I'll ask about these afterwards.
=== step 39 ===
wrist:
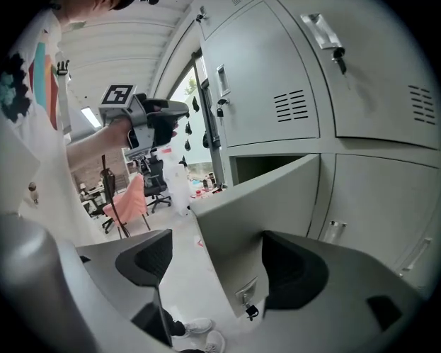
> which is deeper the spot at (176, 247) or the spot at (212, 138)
spot at (212, 138)
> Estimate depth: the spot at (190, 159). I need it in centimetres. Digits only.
230
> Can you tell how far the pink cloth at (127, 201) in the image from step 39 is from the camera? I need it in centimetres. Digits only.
116
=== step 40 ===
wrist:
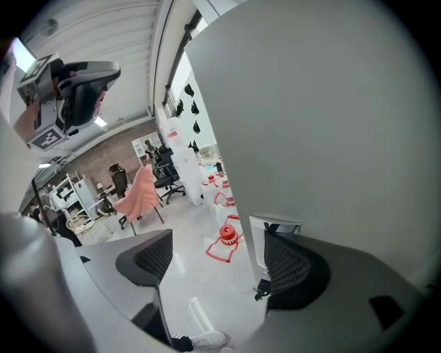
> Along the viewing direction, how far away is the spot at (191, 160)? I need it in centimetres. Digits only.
143
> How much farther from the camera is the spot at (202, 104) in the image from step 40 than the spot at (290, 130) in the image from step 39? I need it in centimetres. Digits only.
124
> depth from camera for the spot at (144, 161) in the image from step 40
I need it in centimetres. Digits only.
348
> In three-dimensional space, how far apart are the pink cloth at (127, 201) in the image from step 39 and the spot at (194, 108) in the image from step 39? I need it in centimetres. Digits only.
176
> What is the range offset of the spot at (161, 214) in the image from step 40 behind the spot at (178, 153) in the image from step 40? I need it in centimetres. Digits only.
25
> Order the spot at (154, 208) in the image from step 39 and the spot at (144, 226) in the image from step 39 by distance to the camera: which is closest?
spot at (144, 226) in the image from step 39
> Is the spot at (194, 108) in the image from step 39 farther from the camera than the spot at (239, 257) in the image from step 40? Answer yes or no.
Yes.
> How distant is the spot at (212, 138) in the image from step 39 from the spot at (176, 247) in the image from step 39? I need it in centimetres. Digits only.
147
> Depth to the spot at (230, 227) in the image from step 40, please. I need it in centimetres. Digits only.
40
